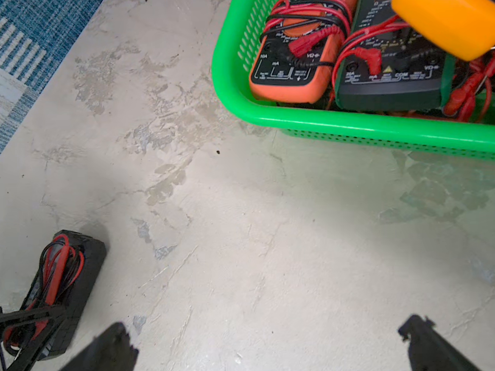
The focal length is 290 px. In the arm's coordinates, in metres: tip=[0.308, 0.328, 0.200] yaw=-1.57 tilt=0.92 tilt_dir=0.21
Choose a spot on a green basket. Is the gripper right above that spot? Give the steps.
Green basket: at (437, 134)
Going straight down, the gripper lands at: (321, 328)
Error right in the picture ~ 0.093 m
Error up in the picture ~ 0.111 m
Picture right, in the arm's axes = (cos(yaw), sin(yaw)) = (cos(-1.57), sin(-1.57)) = (0.001, -1.000)
Picture up, in the arm's axes = (-sin(yaw), cos(yaw)) = (1.000, 0.001)
Move = error right * picture right + error up * picture up = 0.093 * (0.001, -1.000) + 0.111 * (1.000, 0.001) = (0.111, -0.093) m
Target = tip + move = (0.308, 0.328) + (0.111, -0.093) = (0.419, 0.235) m
Length of the move = sqrt(0.111**2 + (-0.093)**2) = 0.145 m
Lined up (within 0.02 m)? 0.145 >= 0.02, so no
